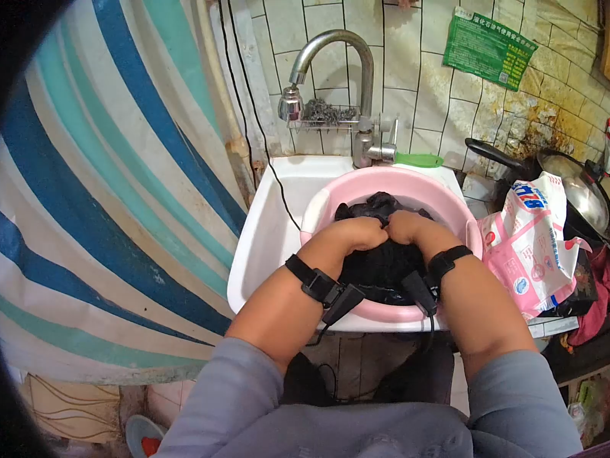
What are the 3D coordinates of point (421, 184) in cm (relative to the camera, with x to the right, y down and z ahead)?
(25.3, -10.2, 46.3)

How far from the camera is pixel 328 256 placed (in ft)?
1.005

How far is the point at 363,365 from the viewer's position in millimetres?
959

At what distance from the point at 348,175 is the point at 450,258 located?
0.296 meters

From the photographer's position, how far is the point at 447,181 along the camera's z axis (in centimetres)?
49.7

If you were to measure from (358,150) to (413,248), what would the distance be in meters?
0.253

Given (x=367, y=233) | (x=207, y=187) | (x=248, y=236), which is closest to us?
(x=367, y=233)

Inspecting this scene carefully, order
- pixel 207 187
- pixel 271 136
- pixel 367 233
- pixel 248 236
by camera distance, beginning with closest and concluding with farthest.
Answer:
pixel 367 233 < pixel 207 187 < pixel 248 236 < pixel 271 136

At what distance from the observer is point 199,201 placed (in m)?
0.378

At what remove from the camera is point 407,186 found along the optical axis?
1.594ft

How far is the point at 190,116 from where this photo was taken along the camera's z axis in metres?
0.372

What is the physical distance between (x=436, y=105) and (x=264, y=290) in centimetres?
49.4

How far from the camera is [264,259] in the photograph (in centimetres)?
50.8

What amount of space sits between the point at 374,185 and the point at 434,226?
0.215 metres

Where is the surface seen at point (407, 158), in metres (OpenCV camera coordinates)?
(0.254, -0.182, 0.535)

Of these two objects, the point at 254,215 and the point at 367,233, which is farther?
the point at 254,215

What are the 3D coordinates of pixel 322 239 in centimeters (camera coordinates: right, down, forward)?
(2.4, 1.5, 32.3)

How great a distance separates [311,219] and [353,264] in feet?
0.377

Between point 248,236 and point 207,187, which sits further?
point 248,236

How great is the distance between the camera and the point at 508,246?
0.922ft

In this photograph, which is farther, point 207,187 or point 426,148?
point 426,148

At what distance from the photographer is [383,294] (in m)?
0.398

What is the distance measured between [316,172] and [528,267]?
19.41 inches
